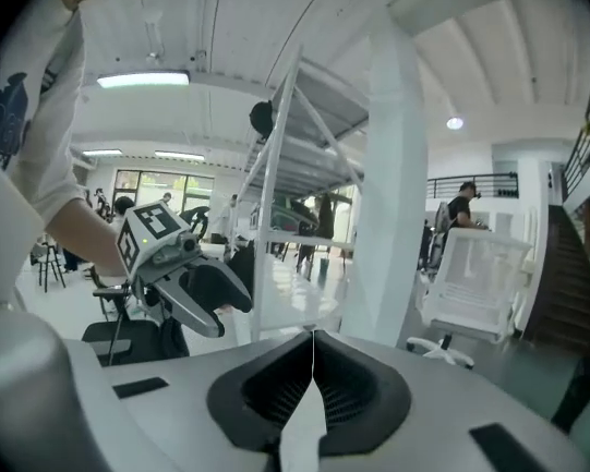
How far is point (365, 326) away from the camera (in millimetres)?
632

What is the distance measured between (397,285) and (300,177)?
3.024 ft

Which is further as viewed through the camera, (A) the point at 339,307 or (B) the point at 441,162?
(B) the point at 441,162

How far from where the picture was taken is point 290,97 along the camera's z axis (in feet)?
1.945

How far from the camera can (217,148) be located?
3274 millimetres

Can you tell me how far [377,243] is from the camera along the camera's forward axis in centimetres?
63.9

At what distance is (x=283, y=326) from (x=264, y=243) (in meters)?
0.418

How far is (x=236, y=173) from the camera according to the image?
15.102ft

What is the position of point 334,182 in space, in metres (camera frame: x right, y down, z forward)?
(0.278, -0.391, 1.151)

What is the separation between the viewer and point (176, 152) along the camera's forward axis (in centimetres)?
325.0

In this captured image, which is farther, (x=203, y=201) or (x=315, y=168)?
(x=203, y=201)

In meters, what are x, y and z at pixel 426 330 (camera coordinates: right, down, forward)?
(1.275, 0.914, 1.154)

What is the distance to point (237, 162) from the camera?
4.326 metres

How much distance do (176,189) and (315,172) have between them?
15.458 feet

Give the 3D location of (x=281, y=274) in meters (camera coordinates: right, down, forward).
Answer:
(-0.133, 0.375, 1.600)

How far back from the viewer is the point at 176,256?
190 mm

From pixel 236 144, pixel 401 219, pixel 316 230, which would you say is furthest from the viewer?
pixel 236 144

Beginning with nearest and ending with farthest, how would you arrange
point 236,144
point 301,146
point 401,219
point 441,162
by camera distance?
point 401,219, point 301,146, point 236,144, point 441,162

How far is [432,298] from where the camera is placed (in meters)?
0.676

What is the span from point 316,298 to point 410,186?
89.8cm

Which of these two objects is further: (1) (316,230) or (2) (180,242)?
(1) (316,230)

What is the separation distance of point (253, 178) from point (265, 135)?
42.2cm

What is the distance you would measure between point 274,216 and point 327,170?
0.432 metres
